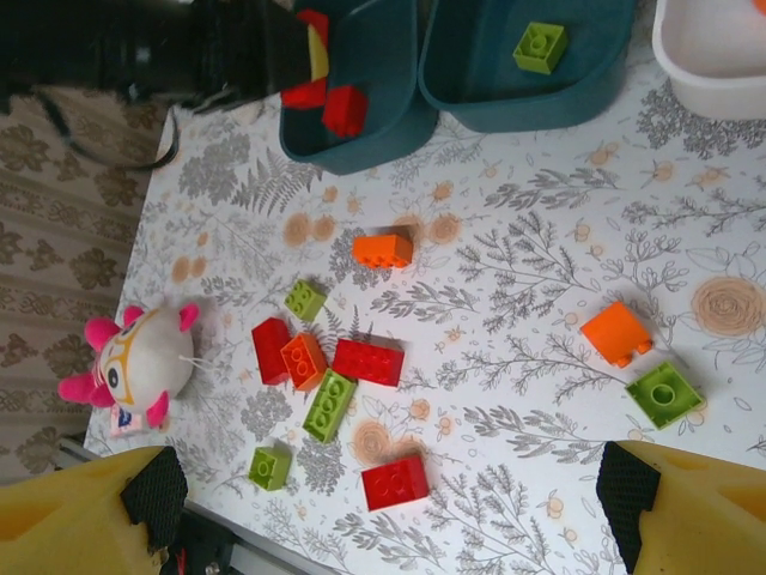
Dragging the mouse pointer from the small orange plastic brick at pixel 304,358 to the green brick at pixel 663,394 in this image, which way would it move, left or right?
[A] right
[B] left
A
In a depth map where nearer surfaces are rendered brighter, which of the small orange plastic brick at pixel 304,358 or the green brick at pixel 663,394 would appear brighter?
[A] the green brick
[B] the small orange plastic brick
A
If the small orange plastic brick at pixel 304,358 were packed so it is in the same image column as the green brick at pixel 663,394, would that mean pushing it left?
[A] yes
[B] no
B
Is the pixel column number of the white tub at pixel 709,42 lower than that of the image's centre column?
[A] yes
[B] no
B
If this were one lens of a stereo pair, which would show the larger disparity between left and right images: the green brick at pixel 663,394 or the small orange plastic brick at pixel 304,358?
[A] the green brick
[B] the small orange plastic brick
A
